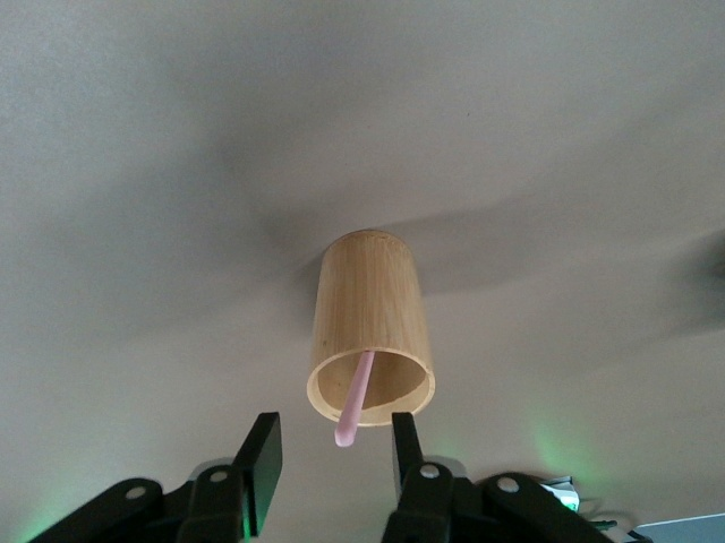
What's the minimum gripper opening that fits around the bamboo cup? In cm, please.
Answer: 7.8
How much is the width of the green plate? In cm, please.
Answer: not found
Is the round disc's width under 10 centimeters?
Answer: no round disc visible
